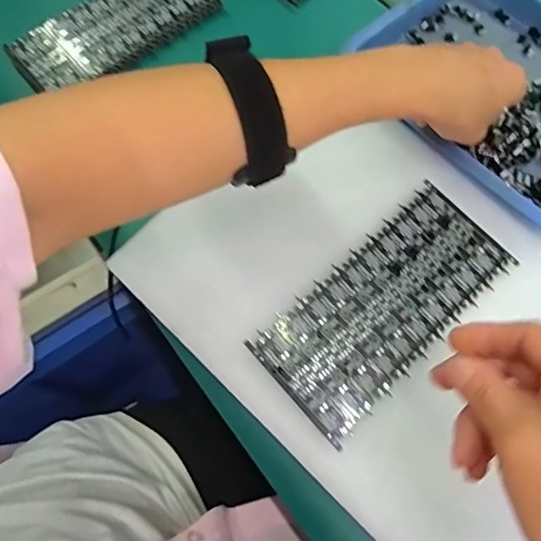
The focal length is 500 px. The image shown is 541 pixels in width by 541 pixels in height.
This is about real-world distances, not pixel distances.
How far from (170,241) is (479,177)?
219 mm

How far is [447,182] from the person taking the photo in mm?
338

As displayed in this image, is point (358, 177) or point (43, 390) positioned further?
point (43, 390)

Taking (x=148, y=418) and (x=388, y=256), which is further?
(x=148, y=418)

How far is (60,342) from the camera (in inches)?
22.18

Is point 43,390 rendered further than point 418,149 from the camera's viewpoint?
Yes

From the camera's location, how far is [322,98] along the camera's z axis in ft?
0.773

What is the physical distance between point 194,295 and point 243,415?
0.276 feet

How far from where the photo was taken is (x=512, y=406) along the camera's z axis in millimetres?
186

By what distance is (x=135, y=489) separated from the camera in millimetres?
431

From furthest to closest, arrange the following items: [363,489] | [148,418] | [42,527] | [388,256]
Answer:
[148,418]
[42,527]
[388,256]
[363,489]

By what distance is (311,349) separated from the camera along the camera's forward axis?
0.310 meters

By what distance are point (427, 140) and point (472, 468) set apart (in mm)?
224

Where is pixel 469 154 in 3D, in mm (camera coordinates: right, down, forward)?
(142, -83, 341)

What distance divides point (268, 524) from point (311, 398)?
179 millimetres

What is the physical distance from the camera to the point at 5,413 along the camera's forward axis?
0.587 m

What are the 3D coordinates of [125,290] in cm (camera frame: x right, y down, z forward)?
(-15.8, 2.0, 58.0)

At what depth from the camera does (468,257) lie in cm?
32.0

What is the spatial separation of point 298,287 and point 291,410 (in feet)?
0.246

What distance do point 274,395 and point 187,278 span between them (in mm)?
96

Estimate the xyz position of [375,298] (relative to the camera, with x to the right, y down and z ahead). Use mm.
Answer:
(67, 17, 317)

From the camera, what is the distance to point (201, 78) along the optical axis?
22.2 centimetres

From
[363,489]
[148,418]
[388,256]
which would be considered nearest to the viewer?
[363,489]
